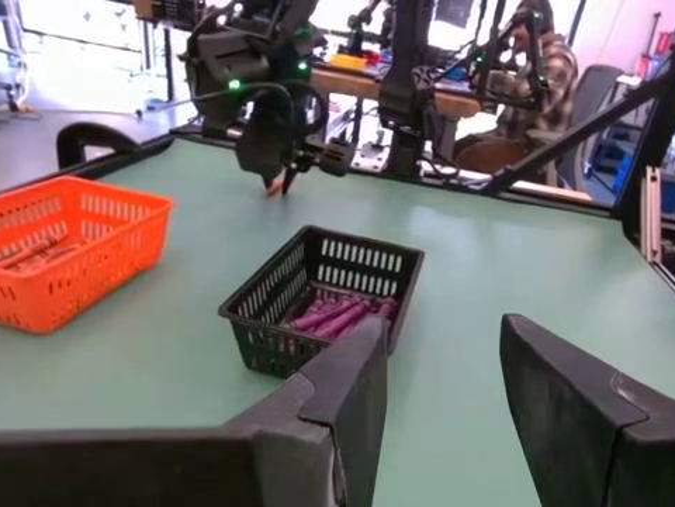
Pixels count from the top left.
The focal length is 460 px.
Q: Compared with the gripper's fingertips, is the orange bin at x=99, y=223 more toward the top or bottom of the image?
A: top
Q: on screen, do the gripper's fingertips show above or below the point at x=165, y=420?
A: above
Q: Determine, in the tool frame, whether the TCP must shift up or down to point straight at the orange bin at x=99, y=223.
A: down
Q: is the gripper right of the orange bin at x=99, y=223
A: yes
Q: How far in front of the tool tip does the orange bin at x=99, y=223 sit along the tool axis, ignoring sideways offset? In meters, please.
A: 0.308 m
